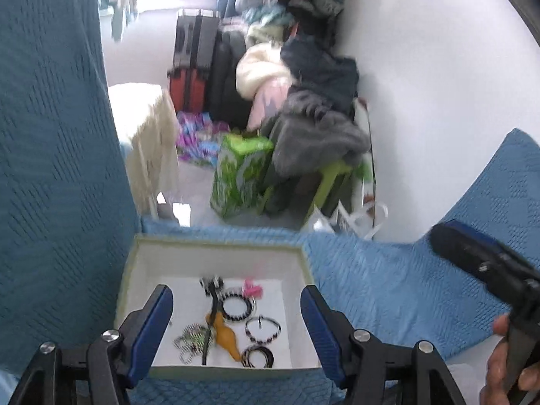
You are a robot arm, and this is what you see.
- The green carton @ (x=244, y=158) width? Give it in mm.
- The green carton @ (x=244, y=158) has a width of 199 mm.
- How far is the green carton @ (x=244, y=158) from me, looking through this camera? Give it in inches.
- The green carton @ (x=244, y=158) is at a depth of 32.8 in.
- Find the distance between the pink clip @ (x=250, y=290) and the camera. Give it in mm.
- Measured from the camera, the pink clip @ (x=250, y=290) is 382 mm away.
